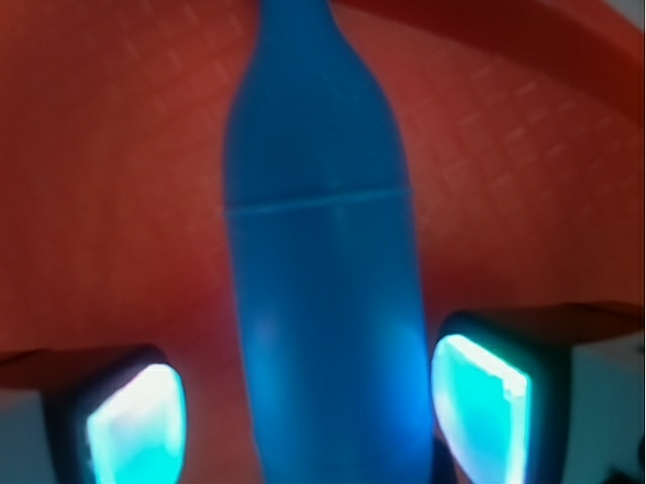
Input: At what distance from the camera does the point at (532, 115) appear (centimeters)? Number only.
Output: 8.9
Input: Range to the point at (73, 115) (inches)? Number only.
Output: 3.4
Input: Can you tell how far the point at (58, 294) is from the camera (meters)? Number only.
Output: 0.090
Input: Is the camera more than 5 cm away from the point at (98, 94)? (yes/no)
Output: yes
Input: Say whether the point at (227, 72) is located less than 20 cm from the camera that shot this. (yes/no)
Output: yes
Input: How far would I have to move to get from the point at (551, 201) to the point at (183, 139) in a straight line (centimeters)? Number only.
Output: 10.4
